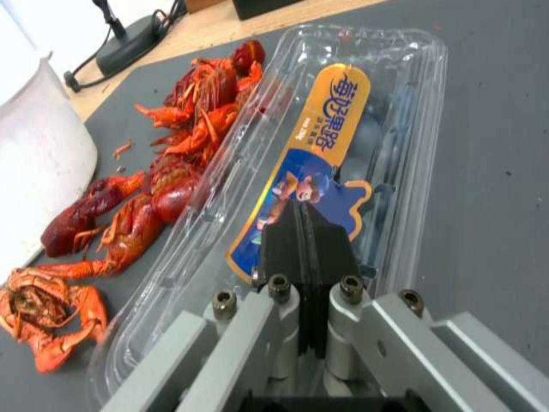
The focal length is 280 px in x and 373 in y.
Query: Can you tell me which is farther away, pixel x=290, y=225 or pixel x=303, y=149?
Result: pixel x=303, y=149
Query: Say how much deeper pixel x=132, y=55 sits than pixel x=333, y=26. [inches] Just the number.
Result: 8.4
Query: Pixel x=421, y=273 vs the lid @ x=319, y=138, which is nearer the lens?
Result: pixel x=421, y=273
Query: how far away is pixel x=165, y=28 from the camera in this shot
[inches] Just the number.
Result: 21.2
